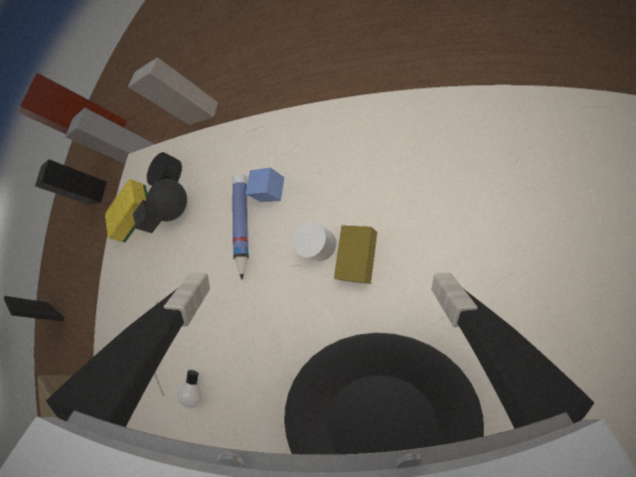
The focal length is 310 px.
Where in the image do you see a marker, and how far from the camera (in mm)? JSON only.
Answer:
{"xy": [239, 223], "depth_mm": 324}

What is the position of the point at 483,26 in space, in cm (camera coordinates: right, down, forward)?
(76.5, -98.1, 104.6)

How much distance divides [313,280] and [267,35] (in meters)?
1.954

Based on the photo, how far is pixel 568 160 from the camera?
7.94 inches

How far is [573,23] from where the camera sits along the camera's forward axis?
83.4cm

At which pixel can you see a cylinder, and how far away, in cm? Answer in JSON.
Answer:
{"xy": [314, 241], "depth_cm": 26.8}

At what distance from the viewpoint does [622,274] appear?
16.3 cm

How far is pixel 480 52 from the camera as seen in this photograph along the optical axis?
1035mm

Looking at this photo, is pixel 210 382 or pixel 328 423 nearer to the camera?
pixel 328 423

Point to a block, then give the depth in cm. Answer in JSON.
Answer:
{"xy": [356, 253], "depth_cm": 25.4}

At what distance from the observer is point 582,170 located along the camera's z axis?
19.4 centimetres

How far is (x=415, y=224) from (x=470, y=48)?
128.9 cm

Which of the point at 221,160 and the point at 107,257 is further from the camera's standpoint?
the point at 107,257

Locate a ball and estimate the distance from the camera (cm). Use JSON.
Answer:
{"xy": [166, 200], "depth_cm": 35.0}

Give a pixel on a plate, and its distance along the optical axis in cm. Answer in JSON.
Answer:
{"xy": [380, 398], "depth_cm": 23.2}

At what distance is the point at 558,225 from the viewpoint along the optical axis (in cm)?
19.9

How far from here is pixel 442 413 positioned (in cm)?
20.4

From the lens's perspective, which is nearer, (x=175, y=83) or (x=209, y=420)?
(x=209, y=420)

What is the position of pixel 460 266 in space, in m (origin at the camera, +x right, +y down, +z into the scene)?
(0.116, 0.023, 0.232)

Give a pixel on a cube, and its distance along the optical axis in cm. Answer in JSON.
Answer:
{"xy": [264, 185], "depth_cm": 30.4}

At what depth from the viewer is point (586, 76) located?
31.46 inches

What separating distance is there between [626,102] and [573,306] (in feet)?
0.710

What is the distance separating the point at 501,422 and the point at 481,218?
171 mm
